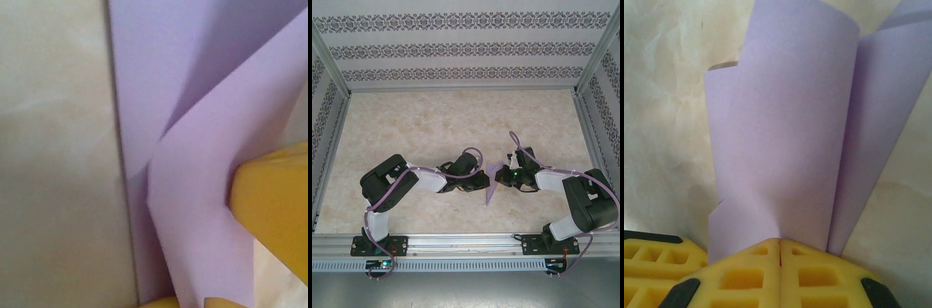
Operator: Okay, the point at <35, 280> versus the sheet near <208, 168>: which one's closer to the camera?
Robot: the point at <35, 280>
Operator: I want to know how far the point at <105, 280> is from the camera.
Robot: about 80 millimeters
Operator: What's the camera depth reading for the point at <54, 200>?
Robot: about 71 millimeters
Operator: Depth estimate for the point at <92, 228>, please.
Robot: about 77 millimeters
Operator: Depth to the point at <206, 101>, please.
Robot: about 93 millimeters
